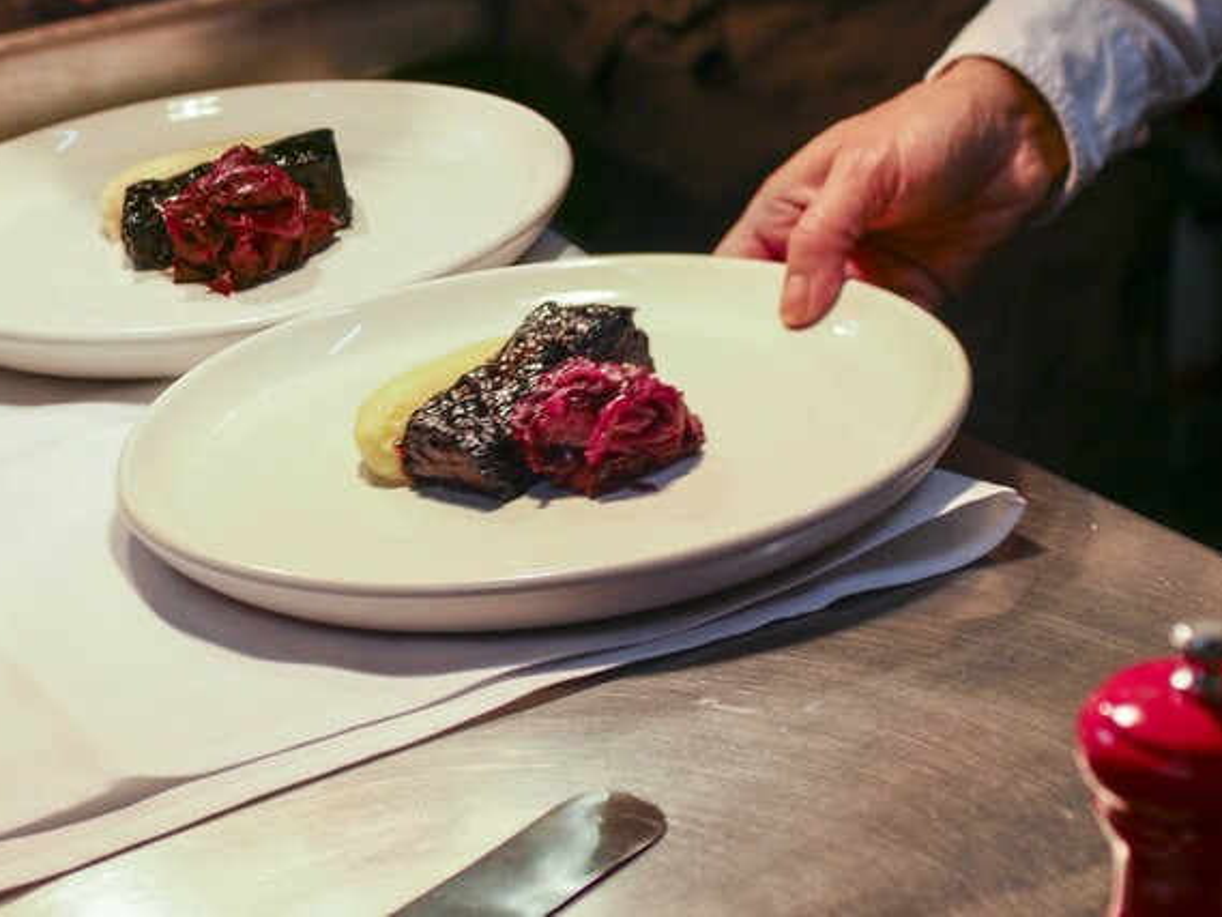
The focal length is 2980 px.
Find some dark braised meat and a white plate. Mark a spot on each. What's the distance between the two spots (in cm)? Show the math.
Dark braised meat: at (495, 391), depth ~ 91.0 cm
White plate: at (544, 552), depth ~ 86.4 cm
Offset in the image plane ~ 4.7 cm
Depth offset = 91.0 - 86.4 = 4.6 cm
Total distance = sqrt(offset in the image plane**2 + depth offset**2) = sqrt(4.7**2 + 4.6**2) = 6.6 cm
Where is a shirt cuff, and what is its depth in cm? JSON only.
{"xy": [1068, 65], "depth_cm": 111.5}
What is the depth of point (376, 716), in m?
0.825
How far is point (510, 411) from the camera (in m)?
0.897
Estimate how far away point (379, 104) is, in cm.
121.8
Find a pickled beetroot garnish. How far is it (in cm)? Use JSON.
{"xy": [602, 426], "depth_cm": 88.3}
